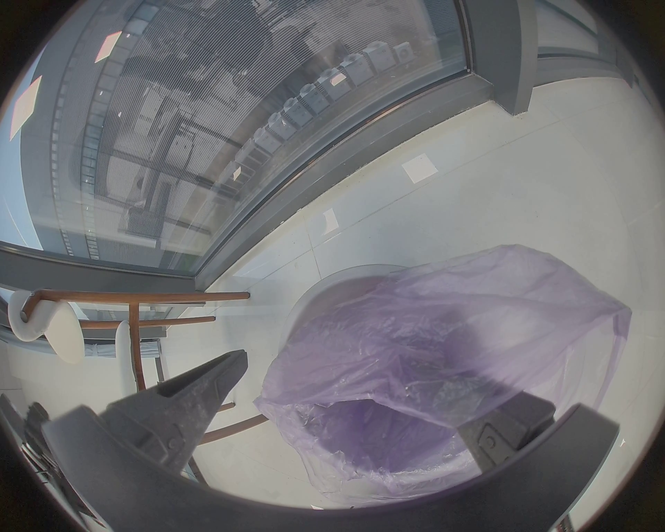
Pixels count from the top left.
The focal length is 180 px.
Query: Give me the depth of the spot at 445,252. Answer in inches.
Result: Approx. 12.2in
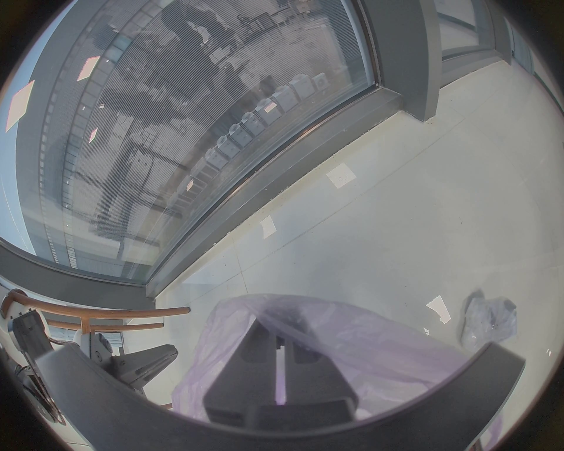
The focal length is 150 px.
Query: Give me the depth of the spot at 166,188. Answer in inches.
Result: Approx. 14.7in
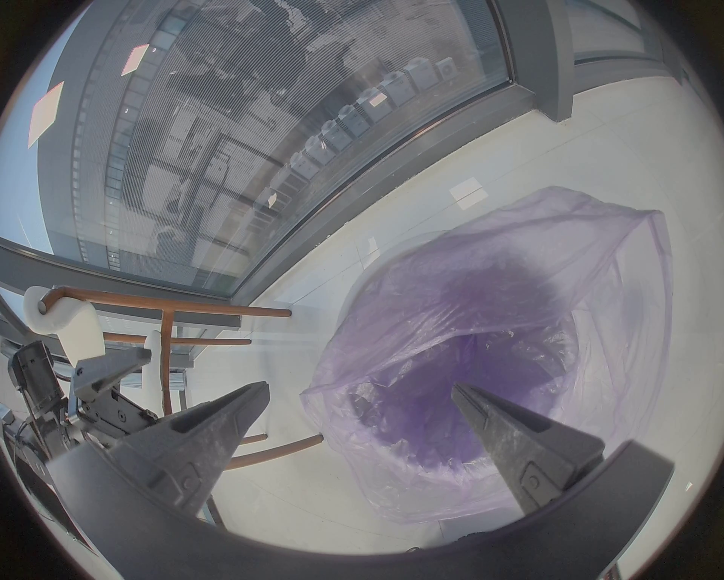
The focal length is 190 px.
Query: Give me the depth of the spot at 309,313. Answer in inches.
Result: Approx. 22.7in
